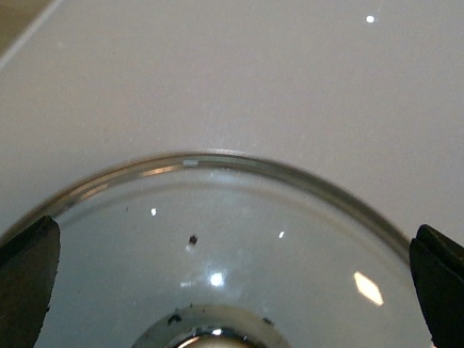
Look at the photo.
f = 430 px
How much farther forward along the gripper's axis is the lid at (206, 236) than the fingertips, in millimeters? Close to 85 millimeters.
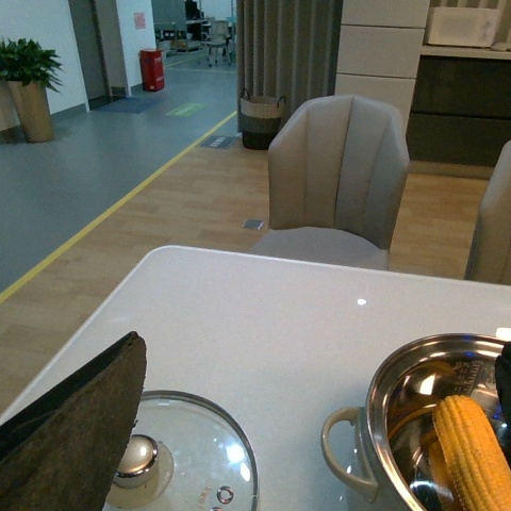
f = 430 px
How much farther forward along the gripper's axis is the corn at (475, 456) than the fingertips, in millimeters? Close to 133 millimeters.
